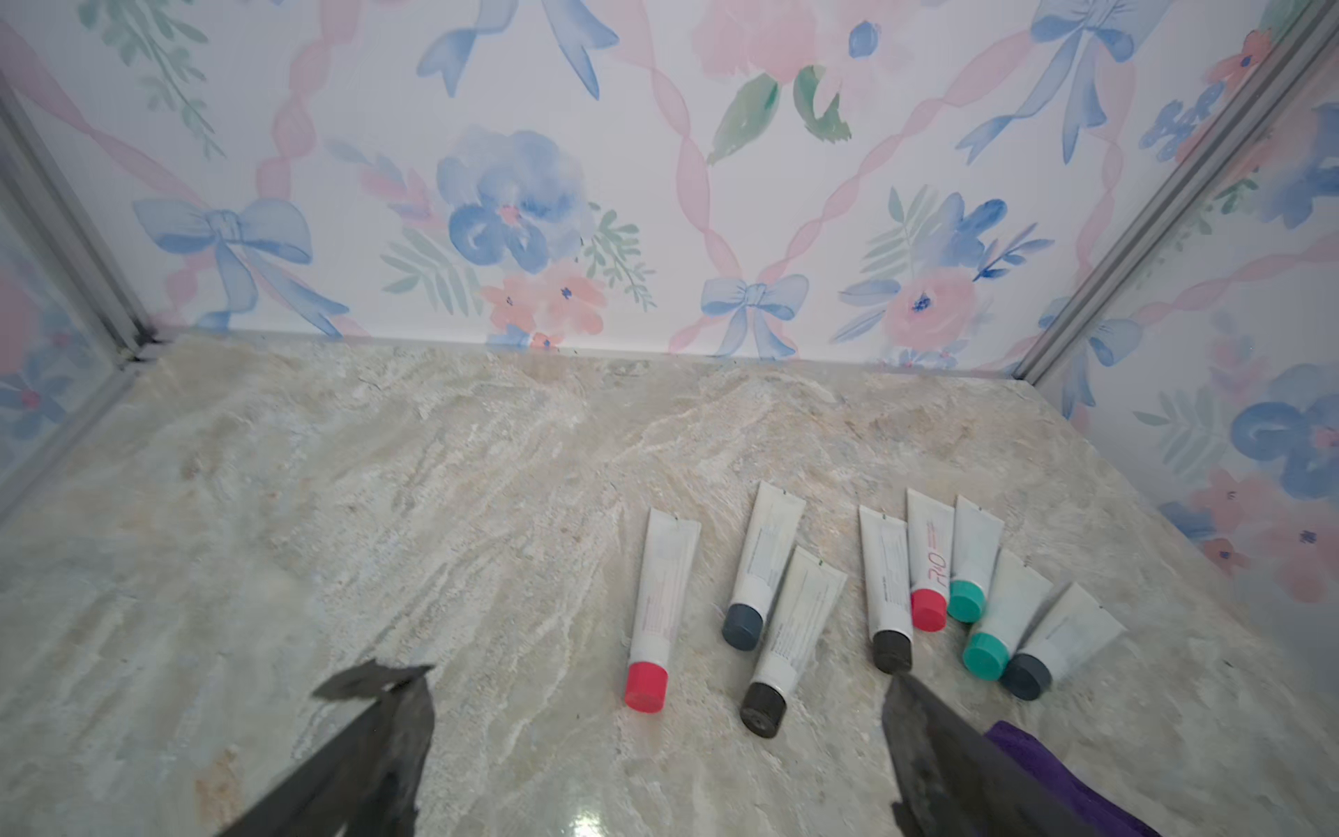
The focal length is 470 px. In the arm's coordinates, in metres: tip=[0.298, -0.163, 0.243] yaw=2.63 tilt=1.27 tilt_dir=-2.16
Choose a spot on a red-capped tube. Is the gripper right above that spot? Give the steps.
Red-capped tube: at (663, 593)
Where the gripper would land: (568, 834)
Error right in the image ≈ 0.049 m
Error up in the image ≈ 0.125 m
Image right, in the arm's axes = (cos(yaw), sin(yaw)) = (cos(2.63), sin(2.63)) = (-0.872, 0.490)
Image up, in the arm's axes = (-sin(yaw), cos(yaw)) = (-0.490, -0.872)
Move = error right × image right + error up × image up = 0.049 × (-0.872, 0.490) + 0.125 × (-0.490, -0.872) = (-0.104, -0.085) m
Target = tip + move = (0.298, -0.163) + (-0.104, -0.085) = (0.194, -0.248) m
Distance to move = √((-0.104)² + (-0.085)²) = 0.134 m
Lined up (within 0.02 m)? 0.134 ≥ 0.02, so no
